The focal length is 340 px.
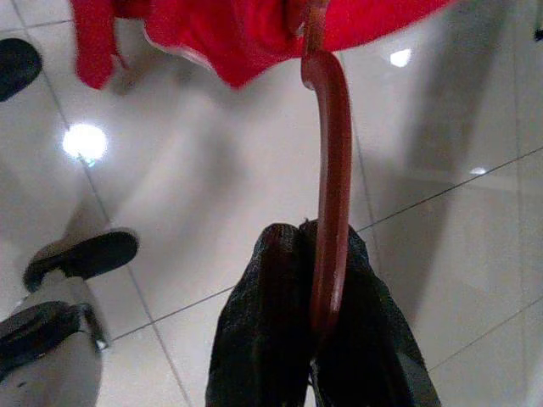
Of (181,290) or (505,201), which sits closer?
(181,290)

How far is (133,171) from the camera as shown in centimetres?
59.0

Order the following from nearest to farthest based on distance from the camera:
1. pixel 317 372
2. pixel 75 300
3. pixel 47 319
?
pixel 317 372, pixel 47 319, pixel 75 300

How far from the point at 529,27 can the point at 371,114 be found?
51.7cm

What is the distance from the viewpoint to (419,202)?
0.860 metres

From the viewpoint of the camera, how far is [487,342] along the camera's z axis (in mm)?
1011

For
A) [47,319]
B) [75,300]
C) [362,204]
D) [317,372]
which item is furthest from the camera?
[362,204]

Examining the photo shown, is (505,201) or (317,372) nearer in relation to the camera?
(317,372)

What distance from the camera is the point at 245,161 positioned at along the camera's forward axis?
65.6 centimetres

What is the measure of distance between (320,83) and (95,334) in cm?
39.6

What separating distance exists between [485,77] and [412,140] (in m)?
0.266

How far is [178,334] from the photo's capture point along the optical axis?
2.193ft

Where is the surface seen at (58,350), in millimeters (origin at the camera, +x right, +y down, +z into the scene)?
(-192, 136, 306)

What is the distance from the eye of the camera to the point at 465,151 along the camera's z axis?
2.886 ft

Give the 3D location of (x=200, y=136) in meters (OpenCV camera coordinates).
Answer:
(-0.127, -0.115, 0.618)

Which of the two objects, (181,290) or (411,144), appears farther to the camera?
(411,144)

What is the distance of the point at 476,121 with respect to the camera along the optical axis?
2.878ft

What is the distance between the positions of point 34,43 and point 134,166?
22.9cm

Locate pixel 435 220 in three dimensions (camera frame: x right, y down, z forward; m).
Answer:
(0.428, 0.054, 0.882)

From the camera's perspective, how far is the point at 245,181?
66.4cm

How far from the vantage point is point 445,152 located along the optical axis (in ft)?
2.827

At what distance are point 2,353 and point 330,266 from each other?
0.357m

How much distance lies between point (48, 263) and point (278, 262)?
617 millimetres
